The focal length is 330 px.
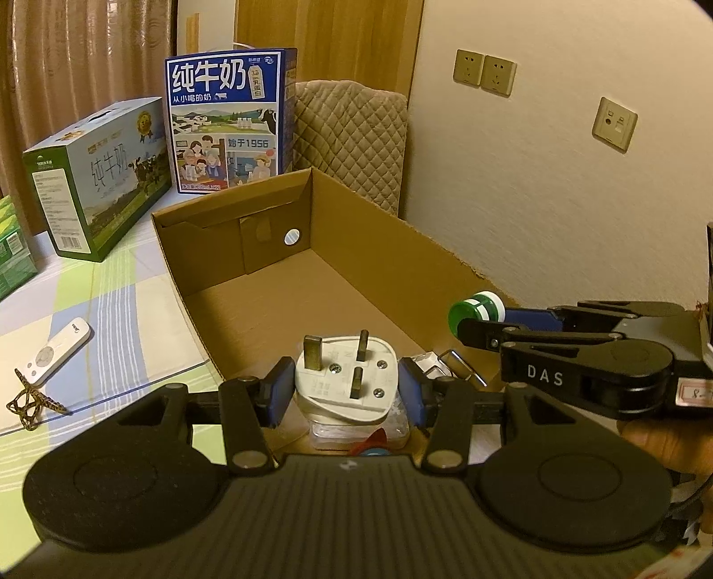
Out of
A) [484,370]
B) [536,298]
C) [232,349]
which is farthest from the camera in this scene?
[536,298]

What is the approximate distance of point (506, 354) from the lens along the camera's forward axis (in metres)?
0.144

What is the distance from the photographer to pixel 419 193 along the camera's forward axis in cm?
94.9

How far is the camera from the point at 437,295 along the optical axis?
0.318 meters

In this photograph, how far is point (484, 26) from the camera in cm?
55.9

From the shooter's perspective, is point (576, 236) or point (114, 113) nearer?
point (114, 113)

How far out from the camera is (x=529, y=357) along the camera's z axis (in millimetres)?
130

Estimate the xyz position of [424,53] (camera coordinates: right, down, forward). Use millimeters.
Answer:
(204, -626, 727)

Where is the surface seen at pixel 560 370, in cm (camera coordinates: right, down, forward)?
(8.7, 3.5, 11.3)

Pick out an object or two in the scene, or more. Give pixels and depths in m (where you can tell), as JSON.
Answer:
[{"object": "white three-pin plug", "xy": [345, 378], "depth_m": 0.139}, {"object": "remote control", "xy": [56, 350]}, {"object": "cardboard box", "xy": [391, 250], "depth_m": 0.349}, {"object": "small green-and-white bottle", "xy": [475, 307], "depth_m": 0.213}, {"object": "bronze metal trinket", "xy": [28, 399]}]

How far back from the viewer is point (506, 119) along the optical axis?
63.7 centimetres

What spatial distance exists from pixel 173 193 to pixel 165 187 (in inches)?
0.90

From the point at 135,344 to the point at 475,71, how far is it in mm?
864

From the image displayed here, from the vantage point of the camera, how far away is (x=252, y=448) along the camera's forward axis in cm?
6.3

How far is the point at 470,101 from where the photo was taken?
0.691 m

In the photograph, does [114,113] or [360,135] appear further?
[360,135]

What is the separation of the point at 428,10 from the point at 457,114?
32.1 cm

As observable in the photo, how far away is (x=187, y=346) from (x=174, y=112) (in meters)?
0.430
